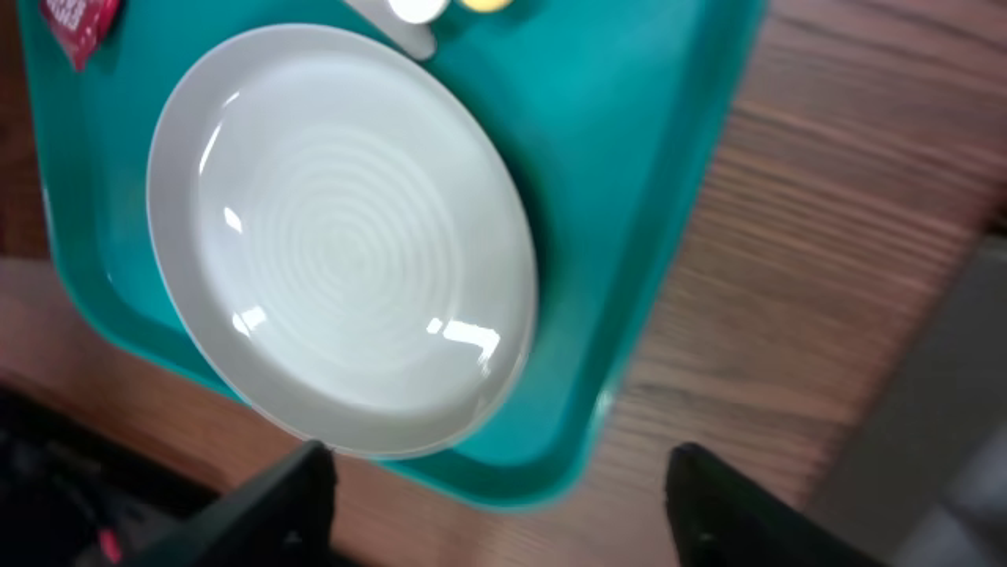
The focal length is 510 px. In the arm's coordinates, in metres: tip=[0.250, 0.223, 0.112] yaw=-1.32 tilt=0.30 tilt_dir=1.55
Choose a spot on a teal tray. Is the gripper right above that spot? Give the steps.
Teal tray: pixel (592, 81)
Spot straight below the gripper: (587, 272)
Offset right in the picture ≈ -0.003 m
Offset up in the picture ≈ 0.070 m
Picture right, in the arm's axes = (cos(yaw), sin(yaw)) = (cos(-1.32), sin(-1.32)) = (0.248, -0.969)
Picture up, in the arm's axes = (-sin(yaw), cos(yaw)) = (0.969, 0.248)
Move = offset right × picture right + offset up × picture up = -0.003 × (0.248, -0.969) + 0.070 × (0.969, 0.248) = (0.067, 0.020) m
Goal = tip + move = (0.250, 0.223) + (0.067, 0.020) = (0.317, 0.243) m
Length of the move = √(0.067² + 0.020²) = 0.070 m
Lined up (within 0.02 m)? 0.070 ≥ 0.02, so no
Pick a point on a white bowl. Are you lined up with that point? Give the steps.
White bowl: pixel (340, 235)
Spot straight below the gripper: (587, 272)
Offset right in the picture ≈ -0.112 m
Offset up in the picture ≈ 0.006 m
Picture right, in the arm's axes = (cos(yaw), sin(yaw)) = (cos(-1.32), sin(-1.32)) = (0.248, -0.969)
Picture up, in the arm's axes = (-sin(yaw), cos(yaw)) = (0.969, 0.248)
Move = offset right × picture right + offset up × picture up = -0.112 × (0.248, -0.969) + 0.006 × (0.969, 0.248) = (-0.022, 0.110) m
Goal = tip + move = (0.250, 0.223) + (-0.022, 0.110) = (0.228, 0.333) m
Length of the move = √((-0.022)² + 0.110²) = 0.112 m
Lined up (within 0.02 m)? 0.112 ≥ 0.02, so no
